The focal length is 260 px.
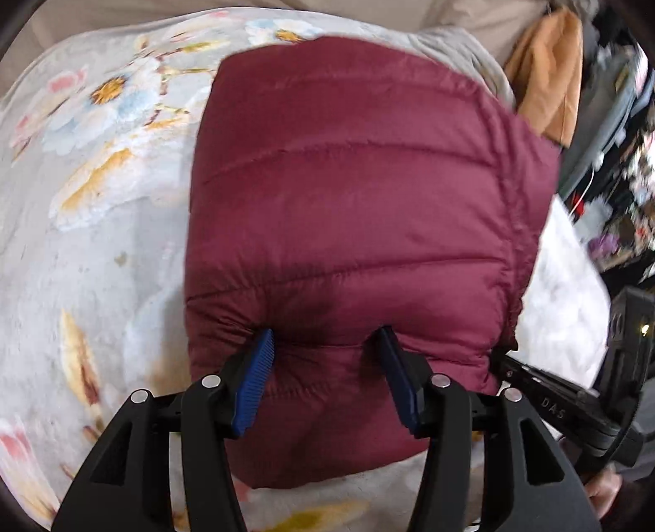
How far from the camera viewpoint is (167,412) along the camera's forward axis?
0.061 m

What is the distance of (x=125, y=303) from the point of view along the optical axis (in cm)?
15.3

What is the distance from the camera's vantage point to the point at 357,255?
4.11 inches

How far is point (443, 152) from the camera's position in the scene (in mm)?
116

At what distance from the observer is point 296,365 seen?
4.25 inches

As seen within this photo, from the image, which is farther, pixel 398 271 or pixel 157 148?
pixel 157 148

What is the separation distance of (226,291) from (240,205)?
0.038 m

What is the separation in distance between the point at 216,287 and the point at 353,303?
5.8cm

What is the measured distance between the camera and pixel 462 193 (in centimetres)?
11.5

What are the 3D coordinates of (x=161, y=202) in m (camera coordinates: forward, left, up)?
(0.192, 0.148, 0.057)

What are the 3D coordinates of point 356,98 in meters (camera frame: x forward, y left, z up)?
(0.114, -0.016, 0.087)

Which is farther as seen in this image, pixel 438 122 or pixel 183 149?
pixel 183 149

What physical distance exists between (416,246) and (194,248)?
0.102m

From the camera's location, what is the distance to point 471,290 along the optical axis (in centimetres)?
11.4

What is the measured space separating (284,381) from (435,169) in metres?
0.123

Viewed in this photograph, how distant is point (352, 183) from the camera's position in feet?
0.353

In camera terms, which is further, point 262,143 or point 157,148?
point 157,148
